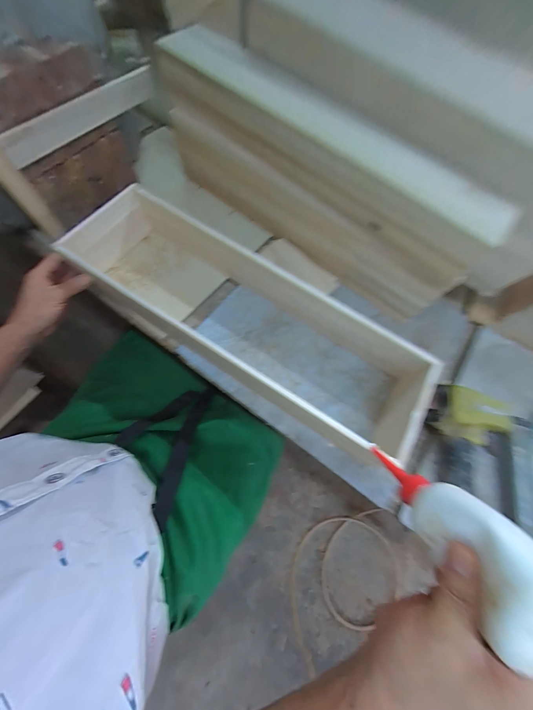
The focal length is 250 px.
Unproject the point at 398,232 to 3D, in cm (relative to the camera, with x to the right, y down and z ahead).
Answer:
(18.6, -17.2, 35.1)

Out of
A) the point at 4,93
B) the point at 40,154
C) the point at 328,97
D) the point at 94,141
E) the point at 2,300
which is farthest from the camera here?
the point at 2,300

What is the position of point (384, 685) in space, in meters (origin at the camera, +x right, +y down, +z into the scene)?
(0.080, 0.225, 0.169)

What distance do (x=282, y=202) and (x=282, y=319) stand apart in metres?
0.214

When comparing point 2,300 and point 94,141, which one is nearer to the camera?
point 94,141

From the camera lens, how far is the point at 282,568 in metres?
0.862

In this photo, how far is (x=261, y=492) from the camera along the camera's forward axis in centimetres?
41.6

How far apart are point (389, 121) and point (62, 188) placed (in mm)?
681

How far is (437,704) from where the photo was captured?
15.6 cm

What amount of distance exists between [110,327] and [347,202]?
1.168 meters

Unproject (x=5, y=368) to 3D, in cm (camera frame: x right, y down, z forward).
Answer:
(-38.6, 2.1, 36.8)

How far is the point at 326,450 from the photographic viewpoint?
38.1 cm

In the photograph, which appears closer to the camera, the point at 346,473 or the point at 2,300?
the point at 346,473

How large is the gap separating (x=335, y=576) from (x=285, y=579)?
7.14 inches

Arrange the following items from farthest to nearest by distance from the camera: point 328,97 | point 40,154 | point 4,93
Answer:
point 328,97, point 40,154, point 4,93

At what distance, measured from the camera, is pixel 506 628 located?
136mm

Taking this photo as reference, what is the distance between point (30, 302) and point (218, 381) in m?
0.293

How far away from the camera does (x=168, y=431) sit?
1.310 ft

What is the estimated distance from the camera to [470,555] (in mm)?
167

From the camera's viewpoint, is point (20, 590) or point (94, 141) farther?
point (94, 141)

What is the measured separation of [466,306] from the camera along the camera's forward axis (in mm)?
504

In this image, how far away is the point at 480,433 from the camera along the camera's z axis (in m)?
0.361

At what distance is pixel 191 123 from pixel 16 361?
50.3 centimetres
